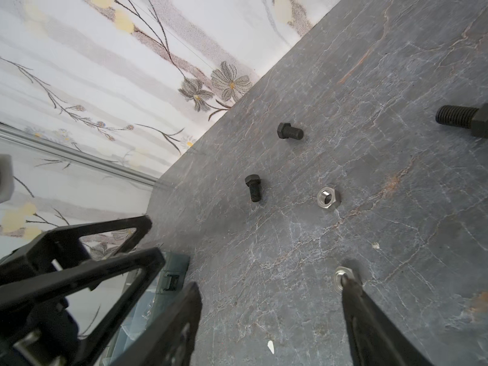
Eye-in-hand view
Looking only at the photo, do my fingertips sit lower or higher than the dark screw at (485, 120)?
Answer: lower
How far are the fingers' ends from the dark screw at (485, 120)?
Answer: 19.0 cm
